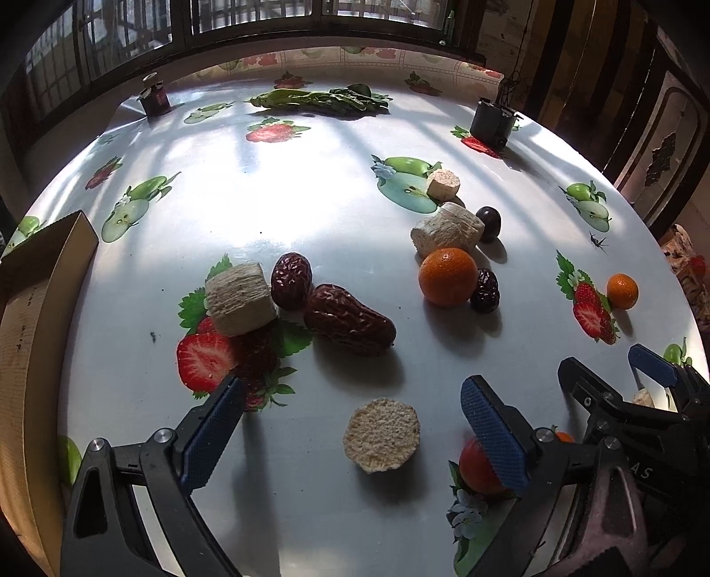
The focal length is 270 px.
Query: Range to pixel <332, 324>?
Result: ~116 mm
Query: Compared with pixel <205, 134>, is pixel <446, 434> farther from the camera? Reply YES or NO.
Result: NO
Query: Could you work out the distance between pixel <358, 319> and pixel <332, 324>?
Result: ~11 mm
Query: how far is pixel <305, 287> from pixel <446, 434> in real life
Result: ~100 mm
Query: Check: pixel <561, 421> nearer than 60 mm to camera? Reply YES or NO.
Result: NO
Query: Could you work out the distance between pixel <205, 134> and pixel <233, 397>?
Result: ~331 mm
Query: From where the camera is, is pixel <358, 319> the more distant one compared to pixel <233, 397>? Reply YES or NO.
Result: YES
